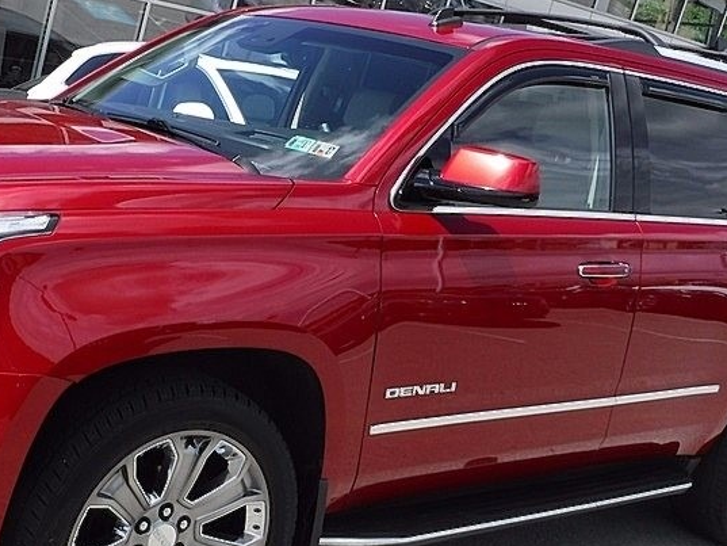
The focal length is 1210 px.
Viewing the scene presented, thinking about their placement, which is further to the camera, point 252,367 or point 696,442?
point 696,442

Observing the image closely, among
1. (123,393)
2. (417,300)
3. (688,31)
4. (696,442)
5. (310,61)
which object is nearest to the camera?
(123,393)

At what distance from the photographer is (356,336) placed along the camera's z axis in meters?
3.41

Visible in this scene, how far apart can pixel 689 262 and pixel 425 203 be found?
1384 millimetres

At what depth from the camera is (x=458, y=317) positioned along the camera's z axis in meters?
3.70

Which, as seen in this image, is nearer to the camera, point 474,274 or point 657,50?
point 474,274

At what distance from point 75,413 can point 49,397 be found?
0.16 m

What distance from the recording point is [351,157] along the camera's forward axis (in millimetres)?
3601

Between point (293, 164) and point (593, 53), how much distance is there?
4.42ft

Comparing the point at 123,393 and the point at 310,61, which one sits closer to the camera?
the point at 123,393

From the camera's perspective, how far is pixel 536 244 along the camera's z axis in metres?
3.96

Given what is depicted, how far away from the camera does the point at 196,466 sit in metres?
3.19

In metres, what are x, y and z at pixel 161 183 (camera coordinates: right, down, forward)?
(-0.52, -0.23, 3.11)

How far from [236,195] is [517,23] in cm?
218

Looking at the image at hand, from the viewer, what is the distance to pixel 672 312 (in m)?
4.50

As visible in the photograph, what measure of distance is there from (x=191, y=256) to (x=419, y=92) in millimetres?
1129

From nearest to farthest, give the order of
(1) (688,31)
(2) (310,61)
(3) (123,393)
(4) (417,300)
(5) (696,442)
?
(3) (123,393)
(4) (417,300)
(2) (310,61)
(5) (696,442)
(1) (688,31)

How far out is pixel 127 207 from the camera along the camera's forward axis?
9.67 feet

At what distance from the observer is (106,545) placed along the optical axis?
3101mm

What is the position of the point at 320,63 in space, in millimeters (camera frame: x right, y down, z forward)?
(-151, -727, 4193)

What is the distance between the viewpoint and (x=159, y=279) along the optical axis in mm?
2948

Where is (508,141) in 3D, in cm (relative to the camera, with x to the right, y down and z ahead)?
(47, -43, 401)

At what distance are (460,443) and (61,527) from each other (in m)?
1.44
